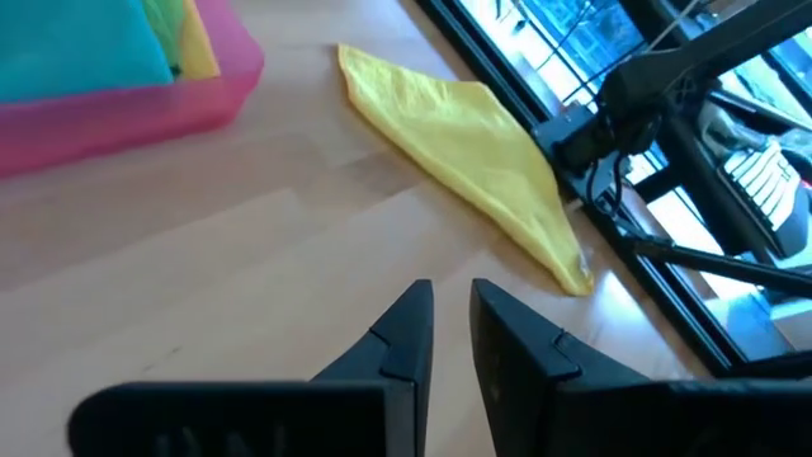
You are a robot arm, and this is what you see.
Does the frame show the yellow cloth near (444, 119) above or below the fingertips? above
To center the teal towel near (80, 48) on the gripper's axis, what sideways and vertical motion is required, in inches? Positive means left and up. [+7.7, +2.9]
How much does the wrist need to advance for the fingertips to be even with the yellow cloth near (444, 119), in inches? 16.2
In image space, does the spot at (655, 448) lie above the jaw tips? no
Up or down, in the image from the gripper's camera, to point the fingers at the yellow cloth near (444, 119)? up
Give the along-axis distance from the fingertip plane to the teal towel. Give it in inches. 6.0
